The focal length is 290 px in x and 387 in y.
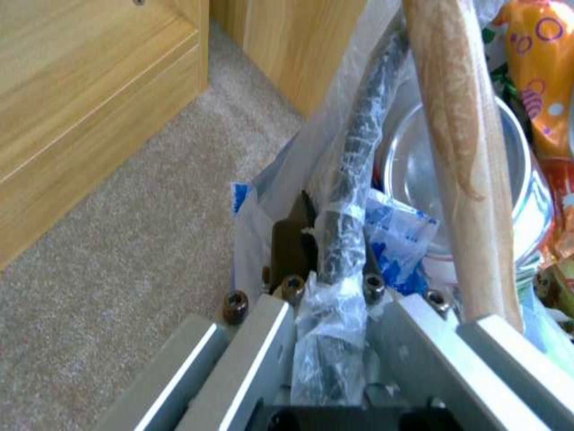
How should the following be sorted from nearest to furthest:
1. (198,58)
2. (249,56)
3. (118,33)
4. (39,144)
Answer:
(39,144)
(118,33)
(198,58)
(249,56)

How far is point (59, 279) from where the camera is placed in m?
0.33

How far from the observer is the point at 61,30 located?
0.32 m

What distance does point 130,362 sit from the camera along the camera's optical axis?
0.33 m

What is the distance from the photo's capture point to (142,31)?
1.145ft

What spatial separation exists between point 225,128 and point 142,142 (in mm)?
119

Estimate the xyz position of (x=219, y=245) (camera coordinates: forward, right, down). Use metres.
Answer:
(0.392, -0.087, 0.025)

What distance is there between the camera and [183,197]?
39.8cm

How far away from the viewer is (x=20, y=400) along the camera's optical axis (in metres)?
0.29

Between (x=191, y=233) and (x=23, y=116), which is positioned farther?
(x=191, y=233)

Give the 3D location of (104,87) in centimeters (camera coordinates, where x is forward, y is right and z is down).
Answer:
(31.5, -19.6, -11.0)

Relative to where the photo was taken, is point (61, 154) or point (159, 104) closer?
point (61, 154)

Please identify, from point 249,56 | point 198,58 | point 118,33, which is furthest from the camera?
point 249,56

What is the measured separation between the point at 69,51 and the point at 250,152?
0.23 metres

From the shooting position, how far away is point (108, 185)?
14.82 inches

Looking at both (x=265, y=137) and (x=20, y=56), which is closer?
(x=20, y=56)

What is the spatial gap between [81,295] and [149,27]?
0.826 ft

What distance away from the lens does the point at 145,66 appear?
0.34m

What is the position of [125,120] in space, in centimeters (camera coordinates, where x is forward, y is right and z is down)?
(35.2, -19.3, -9.2)

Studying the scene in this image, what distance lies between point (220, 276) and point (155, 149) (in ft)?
0.54

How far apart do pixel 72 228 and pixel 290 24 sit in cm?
35.3

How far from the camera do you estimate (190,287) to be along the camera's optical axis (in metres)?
0.37

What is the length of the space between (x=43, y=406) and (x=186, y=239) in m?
0.19
